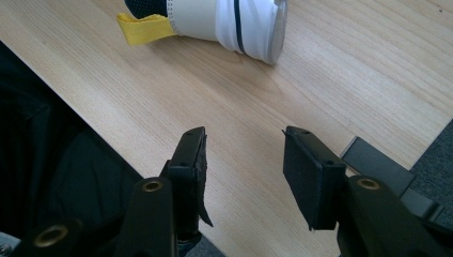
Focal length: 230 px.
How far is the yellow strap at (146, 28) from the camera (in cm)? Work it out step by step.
Physical span ≈ 3.5 cm
Endpoints: (121, 28), (171, 28)
Span in pixels = 171 - 121 = 50 px
Distance = focal length * physical span / span in pixels = 230 * 3.5 / 50 = 16.1 cm
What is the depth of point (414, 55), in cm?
16.8
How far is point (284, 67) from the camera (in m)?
0.18
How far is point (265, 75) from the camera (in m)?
0.18
